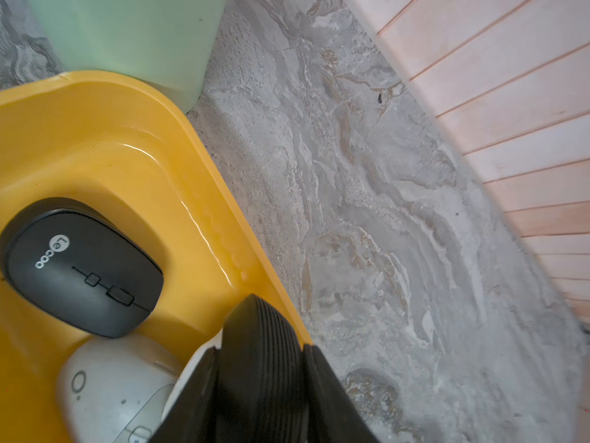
### Of the surface at <444, 225> and the surface at <296, 102>, is the latter farther from the camera?
Nope.

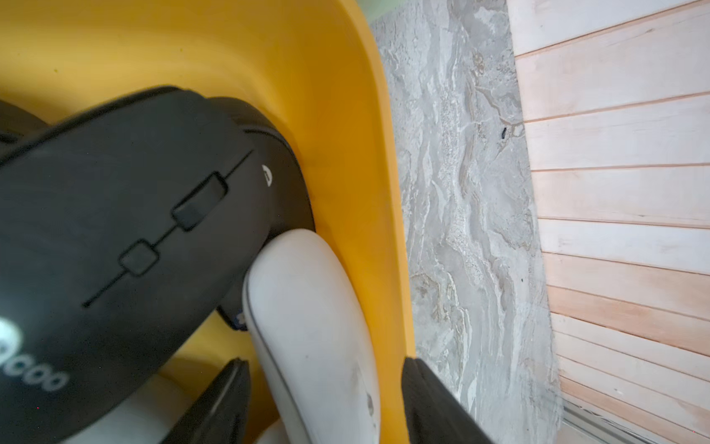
### Of the surface at <634, 73> and the surface at <205, 83>, is the latter farther from the camera?
Nope.

